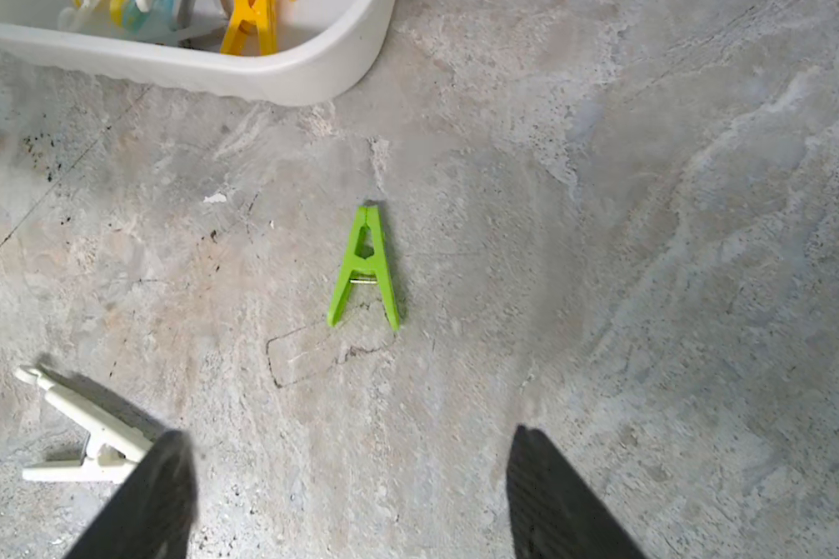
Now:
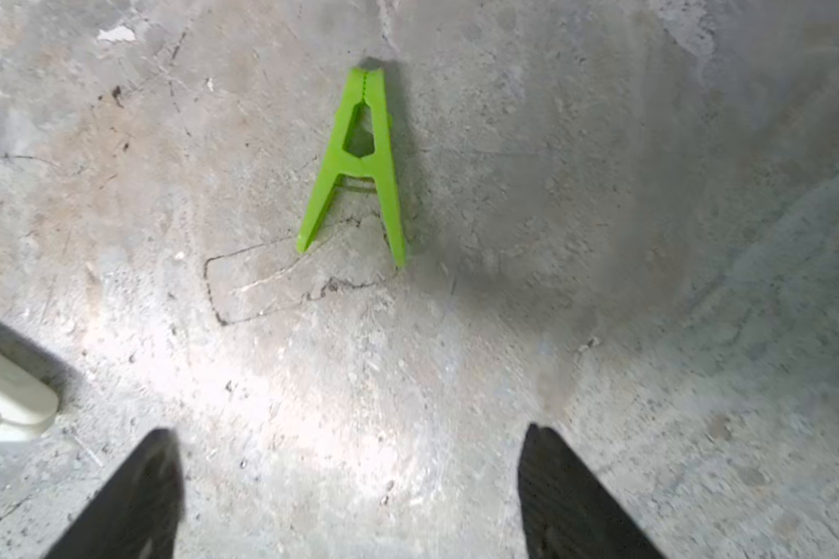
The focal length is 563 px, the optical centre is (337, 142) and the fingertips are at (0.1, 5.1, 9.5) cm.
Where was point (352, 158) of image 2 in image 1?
[360, 259]
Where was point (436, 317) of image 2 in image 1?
[423, 369]
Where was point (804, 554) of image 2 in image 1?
[709, 536]
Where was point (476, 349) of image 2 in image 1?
[452, 390]
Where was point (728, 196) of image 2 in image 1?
[603, 269]
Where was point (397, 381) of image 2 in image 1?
[400, 420]
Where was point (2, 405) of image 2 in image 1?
[128, 449]
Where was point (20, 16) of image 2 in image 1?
[156, 192]
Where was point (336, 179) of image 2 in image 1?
[351, 275]
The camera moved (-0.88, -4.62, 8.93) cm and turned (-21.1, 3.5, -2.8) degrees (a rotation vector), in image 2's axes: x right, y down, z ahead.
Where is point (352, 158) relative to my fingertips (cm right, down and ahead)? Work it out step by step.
Same point in image 1: (360, 259)
Lens distortion: small, but non-square pixels can throw off triangulation
Depth by eye ~ 14.8 cm
Right of the camera = (x - centre x) * depth / focal length = (352 - 337) * 14.8 / 563 = 0.4 cm
Down from the camera = (y - centre y) * depth / focal length = (158 - 142) * 14.8 / 563 = 0.4 cm
Offset = (right, down, depth) - fingertips = (0.4, 0.4, 14.8) - (0.1, 5.1, 9.5) = (0.3, -4.7, 5.3) cm
Between the fingers? no
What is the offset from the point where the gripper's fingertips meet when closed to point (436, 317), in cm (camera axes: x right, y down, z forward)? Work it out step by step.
Same point in image 1: (423, 369)
Lens distortion: small
With the camera's turn undone = (423, 369) rotated by (21.1, -3.5, 2.8) degrees = (377, 152)
Shift in y = 152 - 317 = -165 px
Pixels from centre = 152 - 142 = 10 px
Depth = (focal length * move down - pixels from centre * move ahead) / shift = (563 * (-4.62) - 10 * 8.93) / (-165) = (-2601.06 - 89.3) / (-165) = -2690.36 / (-165) = 16.3 cm
Right of the camera ~ 2.9 cm
Down from the camera ~ 4.7 cm
Offset = (right, down, depth) - fingertips = (2.9, 4.7, 16.3) - (0.1, 5.1, 9.5) = (2.8, -0.4, 6.8) cm
Between the fingers? no
